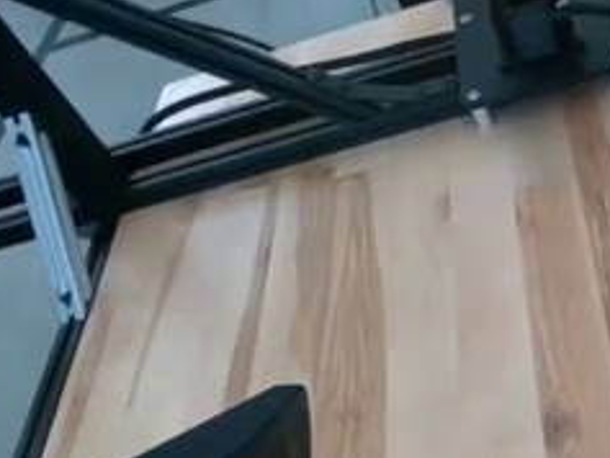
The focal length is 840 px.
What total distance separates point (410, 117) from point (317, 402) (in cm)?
24.5

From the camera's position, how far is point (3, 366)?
199.4cm

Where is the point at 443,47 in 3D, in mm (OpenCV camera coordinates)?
(113, -147, 683)

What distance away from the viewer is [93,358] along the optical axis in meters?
0.618

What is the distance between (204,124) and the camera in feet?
2.402

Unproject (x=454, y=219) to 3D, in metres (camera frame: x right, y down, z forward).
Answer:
(0.100, -0.006, 0.555)

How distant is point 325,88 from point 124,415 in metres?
0.266

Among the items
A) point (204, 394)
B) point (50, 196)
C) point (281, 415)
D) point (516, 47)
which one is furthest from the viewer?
point (50, 196)

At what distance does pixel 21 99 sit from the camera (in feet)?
2.169

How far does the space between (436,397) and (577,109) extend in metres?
0.248

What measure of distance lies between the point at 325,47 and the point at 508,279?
367 mm

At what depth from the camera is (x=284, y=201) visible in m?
0.652

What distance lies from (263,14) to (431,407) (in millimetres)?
2438

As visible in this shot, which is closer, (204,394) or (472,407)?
(472,407)

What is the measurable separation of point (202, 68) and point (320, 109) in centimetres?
8.6

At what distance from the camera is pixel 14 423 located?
0.607 m

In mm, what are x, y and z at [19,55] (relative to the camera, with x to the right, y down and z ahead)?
(-187, -117, 642)

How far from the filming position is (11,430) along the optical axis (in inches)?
23.78

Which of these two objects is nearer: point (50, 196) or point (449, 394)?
point (449, 394)

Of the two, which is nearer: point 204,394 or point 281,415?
point 281,415

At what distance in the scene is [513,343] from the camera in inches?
18.17

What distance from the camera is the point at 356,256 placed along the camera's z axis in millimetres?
574

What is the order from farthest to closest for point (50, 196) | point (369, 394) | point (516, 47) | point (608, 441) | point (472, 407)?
1. point (50, 196)
2. point (516, 47)
3. point (369, 394)
4. point (472, 407)
5. point (608, 441)
